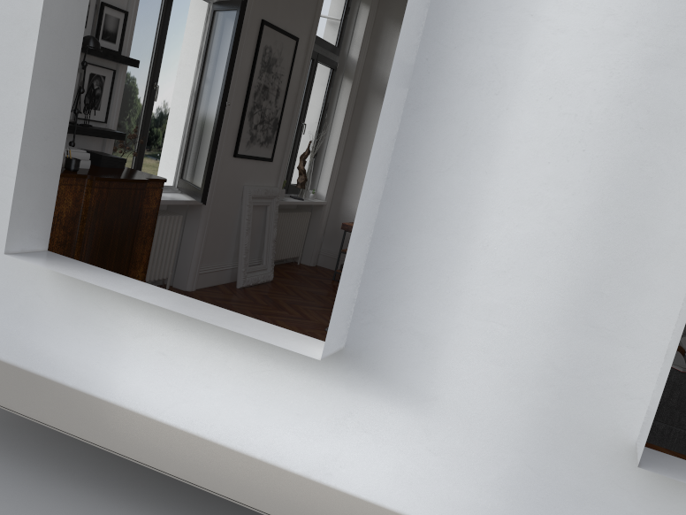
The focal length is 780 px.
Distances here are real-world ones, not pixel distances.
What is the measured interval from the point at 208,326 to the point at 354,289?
2.56ft

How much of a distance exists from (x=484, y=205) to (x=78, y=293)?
206cm

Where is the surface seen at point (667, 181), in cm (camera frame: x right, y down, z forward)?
(124, -29, 301)

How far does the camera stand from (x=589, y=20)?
3067mm

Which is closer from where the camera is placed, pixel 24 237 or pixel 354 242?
pixel 354 242

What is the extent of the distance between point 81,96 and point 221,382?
106 inches

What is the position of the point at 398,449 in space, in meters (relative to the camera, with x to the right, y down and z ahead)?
(0.24, 0.85, 3.43)

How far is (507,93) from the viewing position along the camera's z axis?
10.4 feet

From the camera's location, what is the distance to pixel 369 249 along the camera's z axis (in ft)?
11.2

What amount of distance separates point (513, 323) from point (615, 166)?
74 cm

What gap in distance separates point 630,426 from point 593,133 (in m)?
1.17

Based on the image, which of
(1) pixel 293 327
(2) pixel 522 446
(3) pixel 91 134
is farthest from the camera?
(1) pixel 293 327

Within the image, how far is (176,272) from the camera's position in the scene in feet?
24.9

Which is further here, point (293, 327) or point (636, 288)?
point (293, 327)

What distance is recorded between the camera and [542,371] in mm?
3205

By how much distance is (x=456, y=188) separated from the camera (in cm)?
328

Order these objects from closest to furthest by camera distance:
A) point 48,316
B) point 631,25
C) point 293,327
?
1. point 631,25
2. point 48,316
3. point 293,327

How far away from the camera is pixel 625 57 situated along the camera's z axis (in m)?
3.03

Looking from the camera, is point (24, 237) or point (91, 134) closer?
point (24, 237)

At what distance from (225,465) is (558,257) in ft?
6.02

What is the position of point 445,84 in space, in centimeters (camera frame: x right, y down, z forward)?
(42, -71, 326)

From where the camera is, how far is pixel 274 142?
851cm

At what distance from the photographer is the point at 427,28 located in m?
3.28
